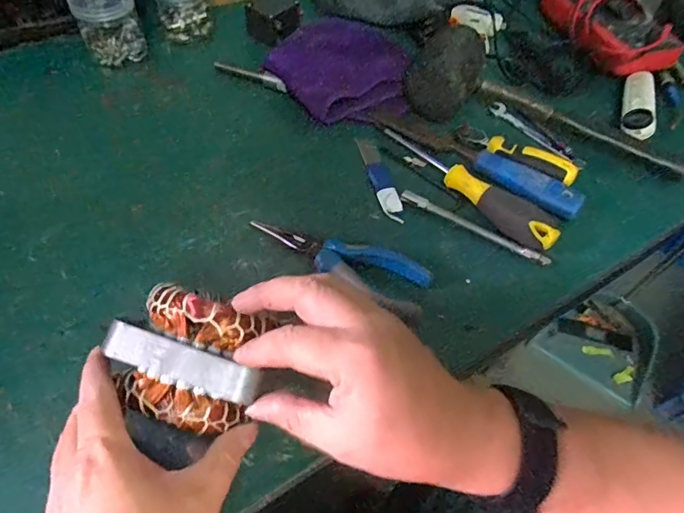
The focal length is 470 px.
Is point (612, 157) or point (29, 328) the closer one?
point (29, 328)

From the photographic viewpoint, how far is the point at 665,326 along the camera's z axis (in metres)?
1.354

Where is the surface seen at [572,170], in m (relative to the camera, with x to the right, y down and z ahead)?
(0.217, -0.082, 0.441)

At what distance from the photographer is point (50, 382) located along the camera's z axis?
0.323 metres

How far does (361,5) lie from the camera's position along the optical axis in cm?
60.1

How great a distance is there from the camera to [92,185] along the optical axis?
43.8 centimetres

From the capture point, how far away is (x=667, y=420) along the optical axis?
1227mm

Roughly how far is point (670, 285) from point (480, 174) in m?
1.179

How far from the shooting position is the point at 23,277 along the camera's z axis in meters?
0.368

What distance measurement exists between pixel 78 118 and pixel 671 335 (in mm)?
1539

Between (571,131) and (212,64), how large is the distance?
400mm

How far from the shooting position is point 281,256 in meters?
0.389

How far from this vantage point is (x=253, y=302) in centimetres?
25.1

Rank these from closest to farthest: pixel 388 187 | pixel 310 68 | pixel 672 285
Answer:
pixel 388 187 < pixel 310 68 < pixel 672 285

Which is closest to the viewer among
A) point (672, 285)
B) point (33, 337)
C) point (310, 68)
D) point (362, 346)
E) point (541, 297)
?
point (362, 346)

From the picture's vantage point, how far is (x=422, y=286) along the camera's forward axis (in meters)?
0.381

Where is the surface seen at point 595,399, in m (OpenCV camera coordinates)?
(0.657, 0.371, 1.212)

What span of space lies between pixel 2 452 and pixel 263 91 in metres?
0.393

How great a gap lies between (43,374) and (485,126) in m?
0.474

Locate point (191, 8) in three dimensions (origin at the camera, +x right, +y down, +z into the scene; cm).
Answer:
(-17.4, -28.6, 53.9)

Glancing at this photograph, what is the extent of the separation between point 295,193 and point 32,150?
26.2cm

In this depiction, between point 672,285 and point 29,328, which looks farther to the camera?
point 672,285

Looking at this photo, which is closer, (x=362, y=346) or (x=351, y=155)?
(x=362, y=346)
